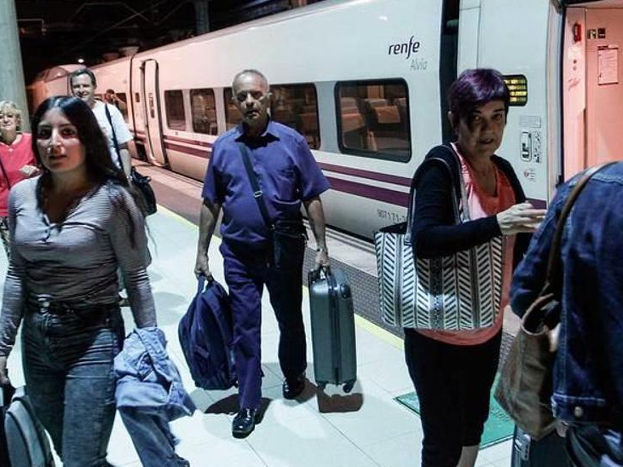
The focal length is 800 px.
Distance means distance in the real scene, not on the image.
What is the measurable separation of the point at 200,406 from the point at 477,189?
2405 millimetres

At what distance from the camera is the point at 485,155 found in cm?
248

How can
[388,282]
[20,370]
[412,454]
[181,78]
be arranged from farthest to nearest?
[181,78] → [20,370] → [412,454] → [388,282]

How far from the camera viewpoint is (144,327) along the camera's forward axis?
2825 millimetres

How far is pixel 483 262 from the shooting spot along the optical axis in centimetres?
247

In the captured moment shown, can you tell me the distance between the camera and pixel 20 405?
269 centimetres

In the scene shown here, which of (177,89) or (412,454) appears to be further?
(177,89)

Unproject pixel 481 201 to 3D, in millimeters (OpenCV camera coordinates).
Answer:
(537, -101, 2498)

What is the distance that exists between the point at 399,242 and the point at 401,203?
14.8 ft

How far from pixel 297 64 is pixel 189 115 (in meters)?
4.87

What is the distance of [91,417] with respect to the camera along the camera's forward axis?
2.76 meters

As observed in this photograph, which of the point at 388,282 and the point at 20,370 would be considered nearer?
the point at 388,282

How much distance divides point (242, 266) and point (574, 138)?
8.25ft

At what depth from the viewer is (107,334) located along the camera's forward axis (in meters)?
2.80

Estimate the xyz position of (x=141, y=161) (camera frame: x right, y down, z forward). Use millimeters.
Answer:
(-3617, -1540, 17557)

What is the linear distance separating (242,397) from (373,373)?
0.96 m

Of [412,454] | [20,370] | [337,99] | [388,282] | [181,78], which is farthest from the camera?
[181,78]

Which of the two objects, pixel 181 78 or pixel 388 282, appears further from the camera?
pixel 181 78

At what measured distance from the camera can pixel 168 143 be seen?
14.7 m

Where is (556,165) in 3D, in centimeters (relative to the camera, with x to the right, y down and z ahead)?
(156, -43, 498)

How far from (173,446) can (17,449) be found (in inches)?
20.8

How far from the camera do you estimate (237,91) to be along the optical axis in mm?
3918

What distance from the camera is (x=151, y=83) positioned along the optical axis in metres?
15.2
